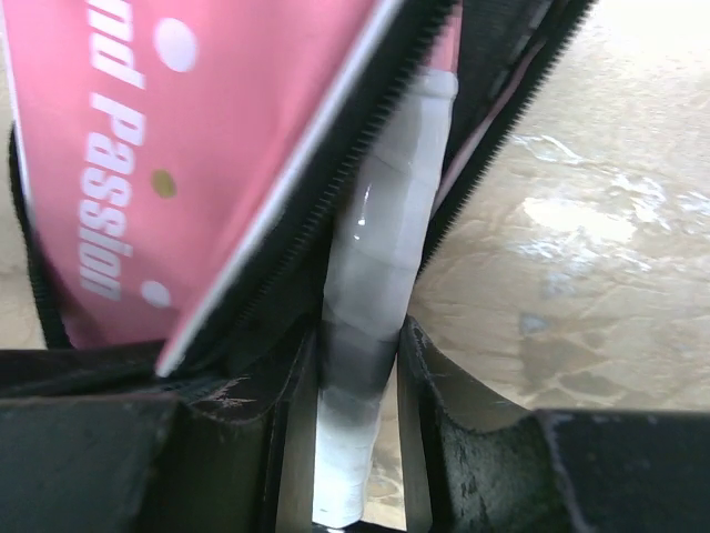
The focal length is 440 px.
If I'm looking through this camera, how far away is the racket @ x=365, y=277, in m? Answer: 0.122 metres
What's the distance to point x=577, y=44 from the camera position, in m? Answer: 0.112 metres
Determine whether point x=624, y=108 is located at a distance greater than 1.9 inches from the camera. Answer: yep
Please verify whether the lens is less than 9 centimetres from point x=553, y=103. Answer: nope
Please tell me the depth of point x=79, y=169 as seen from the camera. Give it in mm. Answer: 130 millimetres
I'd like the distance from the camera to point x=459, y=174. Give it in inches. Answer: 5.0 inches
